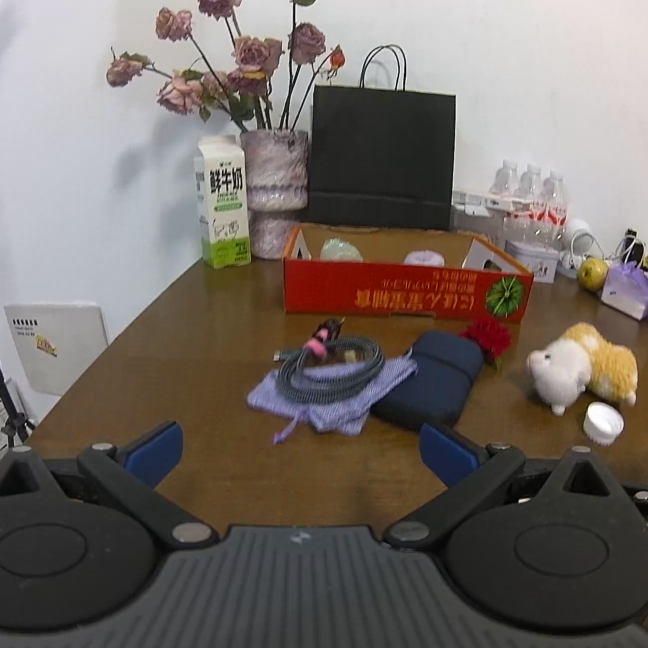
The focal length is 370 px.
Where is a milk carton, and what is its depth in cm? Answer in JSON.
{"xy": [224, 202], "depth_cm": 59.4}
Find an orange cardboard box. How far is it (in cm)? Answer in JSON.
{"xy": [404, 294], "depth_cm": 44.0}
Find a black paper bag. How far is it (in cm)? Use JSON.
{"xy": [381, 160], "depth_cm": 58.6}
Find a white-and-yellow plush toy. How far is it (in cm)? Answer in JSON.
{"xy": [583, 369], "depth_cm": 26.4}
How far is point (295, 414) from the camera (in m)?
0.283
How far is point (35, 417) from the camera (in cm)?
114.1
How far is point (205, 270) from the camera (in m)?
0.630
